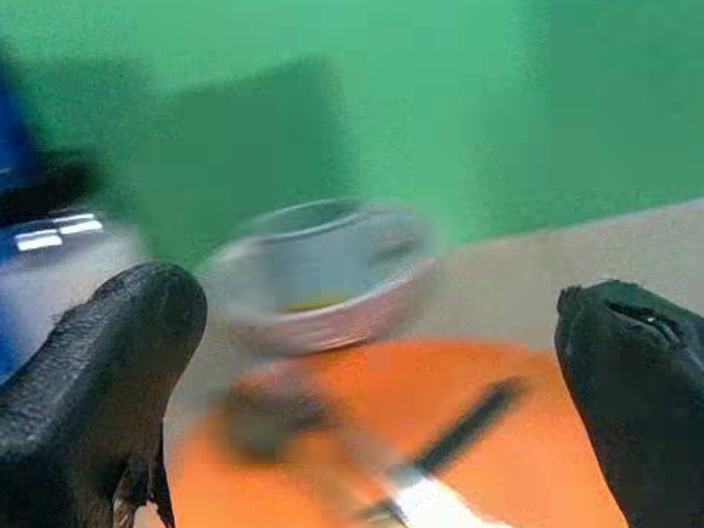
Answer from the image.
What's the distance between the spot at (522, 234) and the spot at (503, 231)? [inches] Number only.

0.6

What's the distance to the spot at (426, 93) from the camera position? [inches] Number only.

17.5

what depth is the spot at (286, 378) at
[inches] Number only.

14.3

How far apart are the spot at (286, 378) and the spot at (584, 408) in real space, point to point? [inches] Number only.

11.2

Which has the lower depth value, the spot at (294, 524) or the spot at (503, 231)?

spot at (294, 524)

Let me know the depth of the spot at (522, 234). [inches] Number only.

19.8

How far apart, point to point, are the spot at (372, 46) and the spot at (426, 93)? [inches] Number only.

2.2

